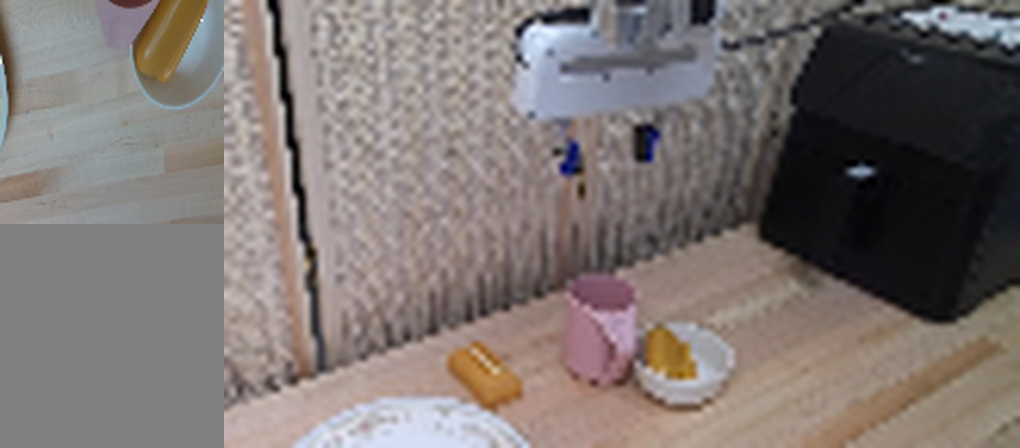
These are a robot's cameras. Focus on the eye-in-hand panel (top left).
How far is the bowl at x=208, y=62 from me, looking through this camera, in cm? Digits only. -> 31.8
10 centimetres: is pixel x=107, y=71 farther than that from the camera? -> yes
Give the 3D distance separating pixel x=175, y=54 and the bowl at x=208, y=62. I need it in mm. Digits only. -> 41
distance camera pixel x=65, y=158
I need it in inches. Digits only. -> 15.4
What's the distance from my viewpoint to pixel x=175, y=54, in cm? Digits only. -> 30.8
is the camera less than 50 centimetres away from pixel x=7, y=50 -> yes
